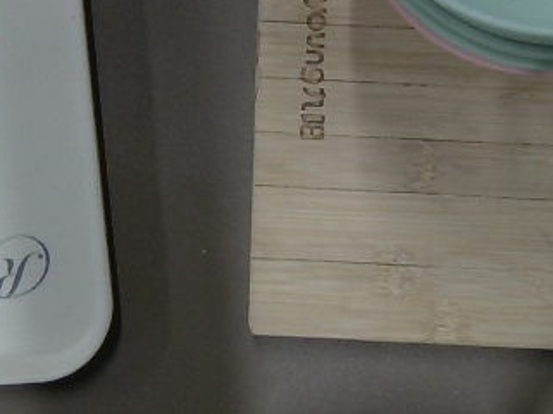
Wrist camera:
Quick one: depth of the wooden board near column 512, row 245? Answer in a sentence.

Looking through the camera, the wooden board near column 512, row 245 is about 0.327 m away.

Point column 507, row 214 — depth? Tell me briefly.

The depth of point column 507, row 214 is 0.325 m.

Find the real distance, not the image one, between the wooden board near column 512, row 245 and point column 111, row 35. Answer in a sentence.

The segment joining the wooden board near column 512, row 245 and point column 111, row 35 has a length of 0.193 m.

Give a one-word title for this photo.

Tabletop

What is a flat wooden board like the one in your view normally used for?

Cutting or serving food

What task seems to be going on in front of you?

No clear task is visible; some items are just resting on a dark surface.

